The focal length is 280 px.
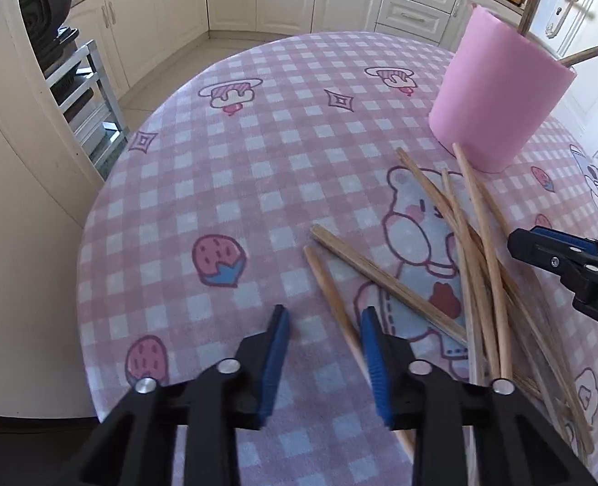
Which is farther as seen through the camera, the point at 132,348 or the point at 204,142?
the point at 204,142

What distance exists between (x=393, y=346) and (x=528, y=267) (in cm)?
13.2

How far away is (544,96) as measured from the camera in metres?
0.104

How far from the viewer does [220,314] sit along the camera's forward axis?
125 millimetres

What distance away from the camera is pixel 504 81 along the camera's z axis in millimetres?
113

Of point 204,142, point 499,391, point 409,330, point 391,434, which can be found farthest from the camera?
point 204,142

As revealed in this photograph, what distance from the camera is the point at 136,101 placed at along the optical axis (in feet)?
4.191

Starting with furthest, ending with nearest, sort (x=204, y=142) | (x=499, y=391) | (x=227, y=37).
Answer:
(x=227, y=37) → (x=204, y=142) → (x=499, y=391)

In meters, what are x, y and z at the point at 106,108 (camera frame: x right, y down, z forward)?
(-0.558, -0.375, 0.591)

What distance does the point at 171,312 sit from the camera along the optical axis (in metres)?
0.124

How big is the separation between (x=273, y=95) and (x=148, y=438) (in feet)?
0.732

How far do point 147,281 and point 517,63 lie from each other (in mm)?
236

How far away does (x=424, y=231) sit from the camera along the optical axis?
0.491 ft

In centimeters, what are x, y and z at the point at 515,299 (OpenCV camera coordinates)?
(12.1, 3.2, 12.2)

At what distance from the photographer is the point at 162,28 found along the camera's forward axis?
1.180 m

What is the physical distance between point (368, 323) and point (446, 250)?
0.074 meters

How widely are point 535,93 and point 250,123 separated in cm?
19.1

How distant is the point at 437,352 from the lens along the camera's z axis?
119mm

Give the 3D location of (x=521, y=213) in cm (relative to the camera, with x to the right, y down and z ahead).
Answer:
(16.4, -2.3, 16.1)

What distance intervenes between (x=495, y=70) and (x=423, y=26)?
1679 millimetres

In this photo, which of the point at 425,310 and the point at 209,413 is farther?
the point at 425,310

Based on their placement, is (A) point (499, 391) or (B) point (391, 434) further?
(B) point (391, 434)

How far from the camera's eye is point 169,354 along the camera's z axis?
0.115 m
